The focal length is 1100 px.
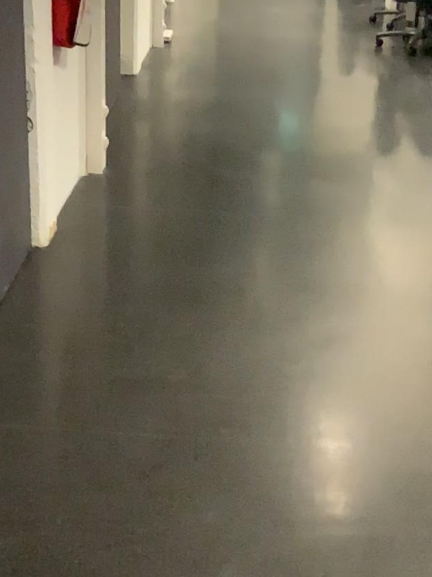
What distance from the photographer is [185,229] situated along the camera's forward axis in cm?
439

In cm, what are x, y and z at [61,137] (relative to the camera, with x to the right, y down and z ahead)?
(-61, -60, 434)

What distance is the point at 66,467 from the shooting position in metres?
2.70

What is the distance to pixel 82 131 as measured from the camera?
492cm

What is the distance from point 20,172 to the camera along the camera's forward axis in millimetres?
3430

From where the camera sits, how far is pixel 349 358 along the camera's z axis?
3.36 metres

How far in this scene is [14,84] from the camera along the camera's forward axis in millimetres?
3268

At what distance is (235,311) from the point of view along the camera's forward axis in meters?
3.65

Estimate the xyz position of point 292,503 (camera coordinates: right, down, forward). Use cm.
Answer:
(18, 51, 260)

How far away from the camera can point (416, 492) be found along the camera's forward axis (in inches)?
105

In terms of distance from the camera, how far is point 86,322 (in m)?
3.51
